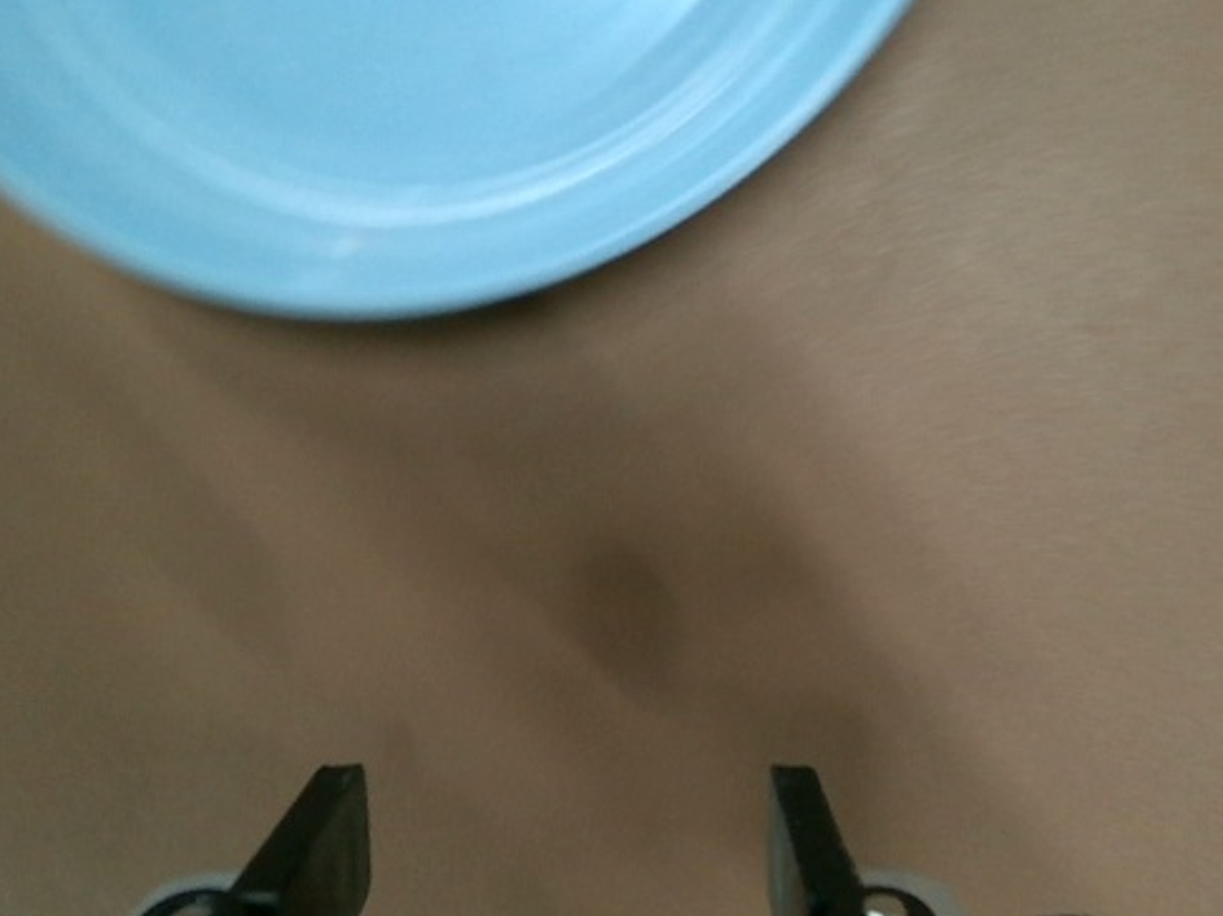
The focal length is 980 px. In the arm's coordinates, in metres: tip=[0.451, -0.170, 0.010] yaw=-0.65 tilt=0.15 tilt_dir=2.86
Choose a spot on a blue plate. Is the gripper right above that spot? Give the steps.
Blue plate: pixel (303, 84)
Where the gripper would land: (586, 756)
Gap right in the image ≈ -0.047 m
Gap up in the image ≈ 0.123 m
Image right, in the arm's axes = (cos(yaw), sin(yaw)) = (cos(-0.65), sin(-0.65)) = (0.796, -0.605)
Image up, in the arm's axes = (-sin(yaw), cos(yaw)) = (0.605, 0.796)
Move = gap right * image right + gap up * image up = -0.047 * (0.796, -0.605) + 0.123 * (0.605, 0.796) = (0.037, 0.126) m
Target = tip + move = (0.451, -0.170) + (0.037, 0.126) = (0.488, -0.044) m
Distance to move = sqrt(0.037^2 + 0.126^2) = 0.131 m
Lined up (within 0.02 m)? 0.131 >= 0.02, so no
